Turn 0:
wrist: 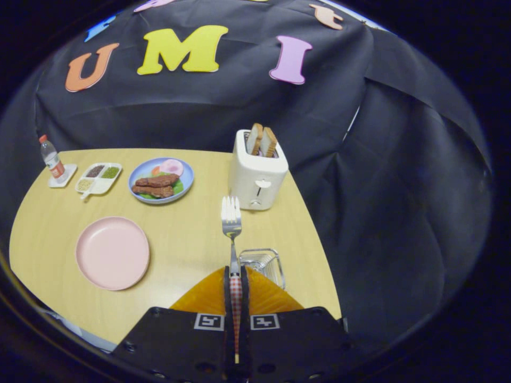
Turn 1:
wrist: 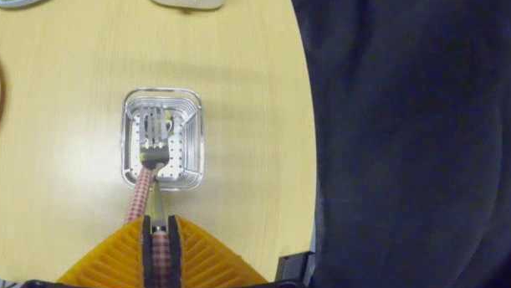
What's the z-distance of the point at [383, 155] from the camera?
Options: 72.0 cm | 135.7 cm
72.0 cm
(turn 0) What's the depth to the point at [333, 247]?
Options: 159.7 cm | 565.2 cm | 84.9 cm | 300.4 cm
84.9 cm
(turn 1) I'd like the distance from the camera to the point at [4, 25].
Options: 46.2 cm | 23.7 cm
23.7 cm
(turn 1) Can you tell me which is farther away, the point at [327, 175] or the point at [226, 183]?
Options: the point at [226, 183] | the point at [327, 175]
the point at [327, 175]
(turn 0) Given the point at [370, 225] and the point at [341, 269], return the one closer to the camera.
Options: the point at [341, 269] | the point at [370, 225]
the point at [370, 225]
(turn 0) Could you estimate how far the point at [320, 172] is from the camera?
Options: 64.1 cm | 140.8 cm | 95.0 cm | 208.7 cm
95.0 cm
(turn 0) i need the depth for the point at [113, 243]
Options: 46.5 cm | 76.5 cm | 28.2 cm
28.2 cm
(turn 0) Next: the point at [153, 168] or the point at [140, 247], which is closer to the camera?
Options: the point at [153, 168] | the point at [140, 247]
the point at [140, 247]
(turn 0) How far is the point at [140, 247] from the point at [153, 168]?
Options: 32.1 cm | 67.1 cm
32.1 cm
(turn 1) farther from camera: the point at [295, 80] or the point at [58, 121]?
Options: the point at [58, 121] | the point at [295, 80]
the point at [295, 80]
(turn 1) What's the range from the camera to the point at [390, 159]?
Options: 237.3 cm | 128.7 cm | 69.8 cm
69.8 cm
